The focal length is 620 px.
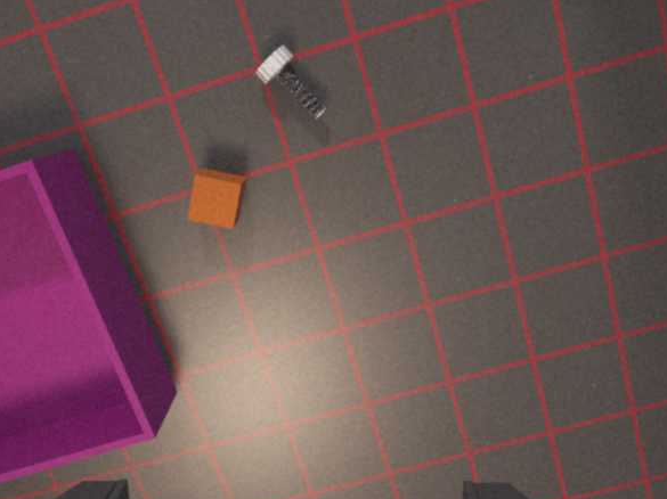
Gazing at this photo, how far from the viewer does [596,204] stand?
13.00 inches

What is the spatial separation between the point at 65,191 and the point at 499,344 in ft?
0.797

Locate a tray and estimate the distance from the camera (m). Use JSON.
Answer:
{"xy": [46, 328], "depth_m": 0.343}

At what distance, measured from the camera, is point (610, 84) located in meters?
0.314

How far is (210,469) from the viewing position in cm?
37.1

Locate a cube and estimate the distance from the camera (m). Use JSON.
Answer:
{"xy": [217, 198], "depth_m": 0.304}

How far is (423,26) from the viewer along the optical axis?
30.6 centimetres

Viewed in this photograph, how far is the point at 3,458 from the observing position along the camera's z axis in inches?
13.12

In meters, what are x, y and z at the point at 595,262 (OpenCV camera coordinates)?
(0.142, 0.007, 0.339)

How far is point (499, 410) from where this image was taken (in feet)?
1.188

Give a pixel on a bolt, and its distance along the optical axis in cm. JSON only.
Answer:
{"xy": [287, 79], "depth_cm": 30.0}

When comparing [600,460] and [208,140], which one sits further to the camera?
[600,460]

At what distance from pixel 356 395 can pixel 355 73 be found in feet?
0.588

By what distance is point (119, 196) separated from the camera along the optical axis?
0.327 meters

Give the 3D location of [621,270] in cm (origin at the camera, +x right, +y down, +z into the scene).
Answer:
(15.7, 1.2, 34.0)

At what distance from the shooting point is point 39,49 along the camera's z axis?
1.007 feet

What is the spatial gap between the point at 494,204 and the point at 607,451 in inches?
6.63

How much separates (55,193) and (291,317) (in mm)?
137

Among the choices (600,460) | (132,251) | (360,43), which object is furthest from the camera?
(600,460)
